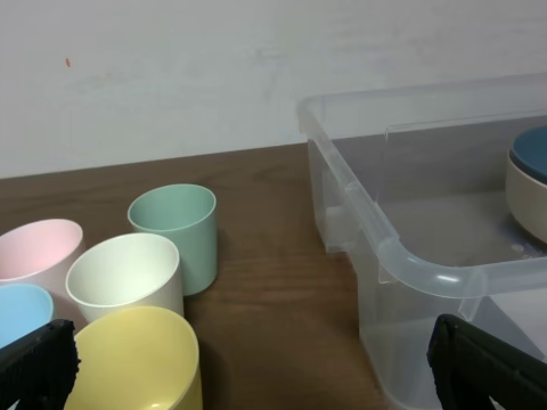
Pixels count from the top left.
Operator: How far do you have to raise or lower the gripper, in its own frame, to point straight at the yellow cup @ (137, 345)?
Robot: down by 104 millimeters
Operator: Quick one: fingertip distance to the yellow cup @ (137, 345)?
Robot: about 155 millimeters
